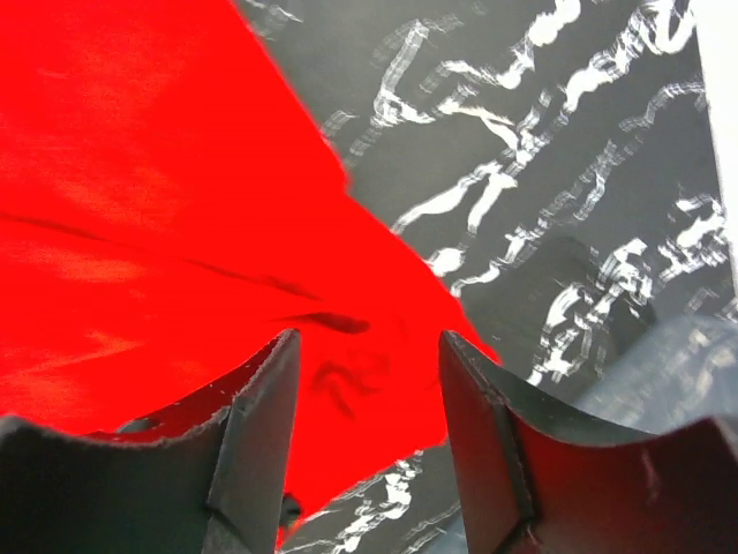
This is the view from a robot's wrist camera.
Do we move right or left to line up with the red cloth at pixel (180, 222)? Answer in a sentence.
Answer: The red cloth at pixel (180, 222) is positioned to the gripper's left.
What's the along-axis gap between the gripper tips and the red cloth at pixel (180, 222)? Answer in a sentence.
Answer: Only counting the approach direction, the red cloth at pixel (180, 222) is forward of the fingertip plane by 3.5 cm.
